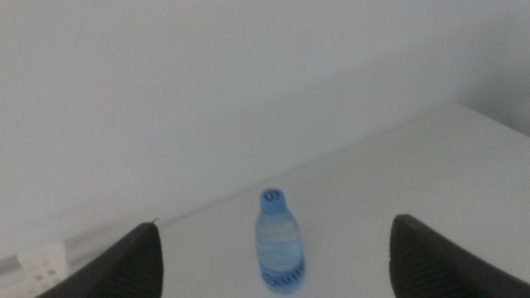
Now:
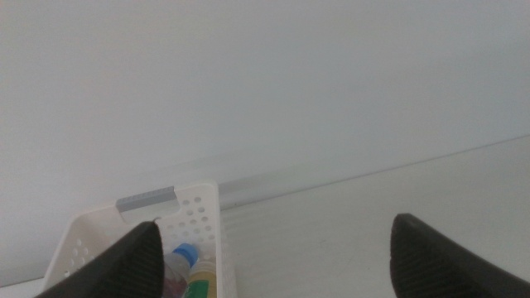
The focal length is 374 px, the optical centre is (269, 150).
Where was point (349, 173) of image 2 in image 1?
[204, 202]
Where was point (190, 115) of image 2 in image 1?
[28, 176]
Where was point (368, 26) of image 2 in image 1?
[196, 77]
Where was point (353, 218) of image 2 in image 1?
[210, 244]
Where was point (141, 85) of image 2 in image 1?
out of view
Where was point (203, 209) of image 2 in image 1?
[53, 271]
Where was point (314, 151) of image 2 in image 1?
[167, 188]
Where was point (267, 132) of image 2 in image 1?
[116, 180]
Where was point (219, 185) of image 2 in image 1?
[74, 237]
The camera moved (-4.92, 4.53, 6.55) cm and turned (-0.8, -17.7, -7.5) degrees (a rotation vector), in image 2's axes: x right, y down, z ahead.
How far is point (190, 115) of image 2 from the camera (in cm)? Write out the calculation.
Match in image 1: (28, 176)
Lens distortion: small
With the camera's turn undone = (28, 176) rotated by (0.8, 17.7, 7.5) degrees = (167, 147)
Disparity in y = 147 - 115 = 32 px
Pixels from centre = 147 - 150 = -3 px
Depth = (focal length × move down - pixels from centre × move ahead) / disparity = (374 × 4.53 - (-3) × 6.55) / 32 = (1694.22 - (-19.65)) / 32 = 1713.87 / 32 = 53.6 cm
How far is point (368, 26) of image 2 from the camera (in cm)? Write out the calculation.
Match in image 1: (196, 77)
Lens distortion: small
With the camera's turn undone = (196, 77) rotated by (0.8, 17.7, 7.5) degrees = (323, 71)
Disparity in x = 323 - 368 = -45 px
Pixels from centre = 323 - 269 = 54 px
Depth = (focal length × move right - pixels from centre × move ahead) / disparity = (374 × (-4.92) - 54 × 6.55) / (-45) = (-1840.08 - 353.7) / (-45) = -2193.78 / (-45) = 48.8 cm
